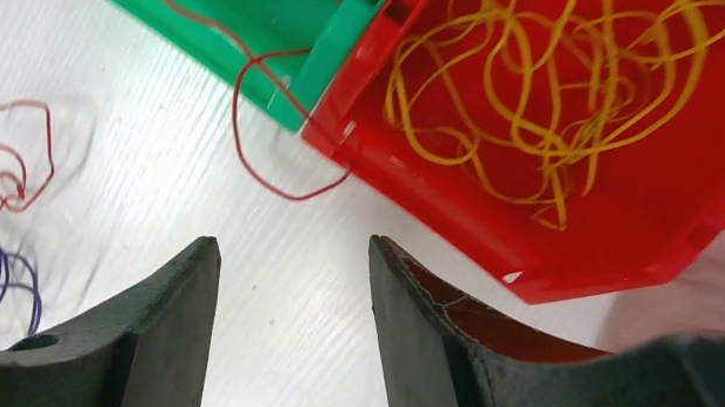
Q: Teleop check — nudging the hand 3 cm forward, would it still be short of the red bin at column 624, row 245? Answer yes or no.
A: No
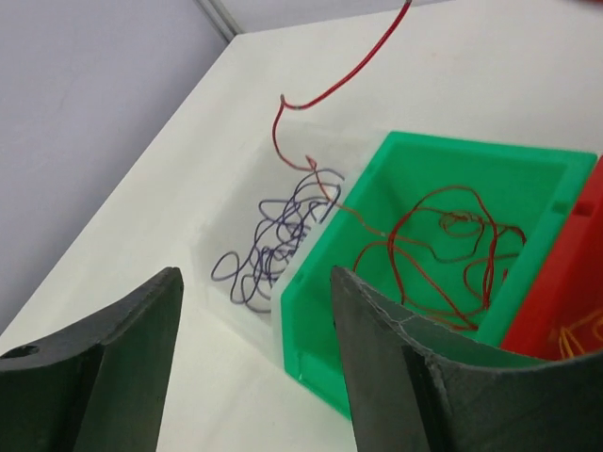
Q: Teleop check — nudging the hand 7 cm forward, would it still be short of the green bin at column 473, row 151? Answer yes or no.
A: Yes
